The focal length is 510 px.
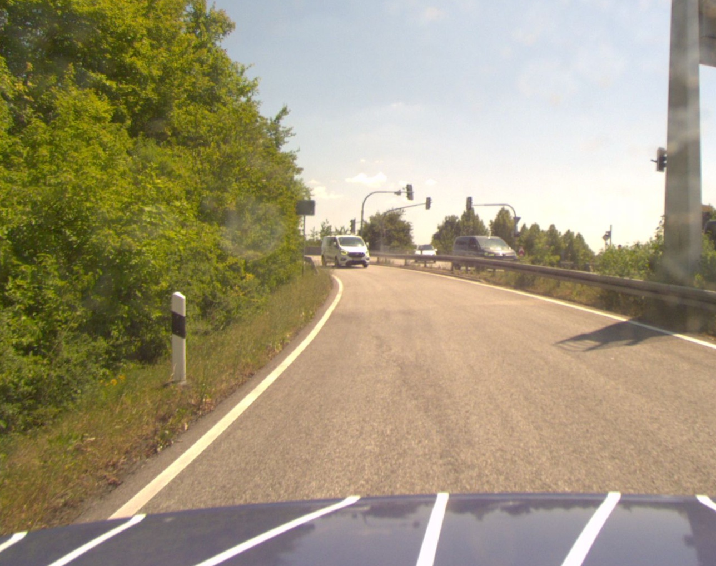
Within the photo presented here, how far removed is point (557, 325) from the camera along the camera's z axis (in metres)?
9.10

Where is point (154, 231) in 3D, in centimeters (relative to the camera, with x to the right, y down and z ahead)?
(-237, -66, 668)

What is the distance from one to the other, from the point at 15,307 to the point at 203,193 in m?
5.08

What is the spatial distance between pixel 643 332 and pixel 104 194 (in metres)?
8.17

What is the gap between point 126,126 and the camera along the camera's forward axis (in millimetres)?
11367

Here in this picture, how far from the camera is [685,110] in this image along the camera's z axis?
8951mm

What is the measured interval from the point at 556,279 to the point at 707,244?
3.82 m

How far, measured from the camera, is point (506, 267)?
1645cm

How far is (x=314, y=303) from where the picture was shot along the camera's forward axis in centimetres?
1171

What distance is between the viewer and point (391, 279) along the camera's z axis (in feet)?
70.5

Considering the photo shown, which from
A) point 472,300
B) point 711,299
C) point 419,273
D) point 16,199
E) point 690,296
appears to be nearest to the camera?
point 16,199

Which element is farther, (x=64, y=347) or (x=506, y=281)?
(x=506, y=281)

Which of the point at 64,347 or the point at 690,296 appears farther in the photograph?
the point at 690,296

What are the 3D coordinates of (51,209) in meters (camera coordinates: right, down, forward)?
(-3.38, -0.87, 6.43)

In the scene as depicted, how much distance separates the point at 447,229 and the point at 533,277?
58.1 m

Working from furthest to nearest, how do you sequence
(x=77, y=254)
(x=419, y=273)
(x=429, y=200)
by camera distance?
(x=429, y=200) > (x=419, y=273) > (x=77, y=254)

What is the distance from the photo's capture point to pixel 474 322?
9.92m

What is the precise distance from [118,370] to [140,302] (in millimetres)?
932

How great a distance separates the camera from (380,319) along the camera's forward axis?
35.8 feet

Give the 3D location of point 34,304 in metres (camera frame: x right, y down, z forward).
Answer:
(-3.31, 0.19, 6.09)

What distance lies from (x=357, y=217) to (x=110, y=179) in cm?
3446

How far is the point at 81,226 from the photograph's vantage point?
6525 mm

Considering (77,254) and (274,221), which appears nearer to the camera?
(77,254)
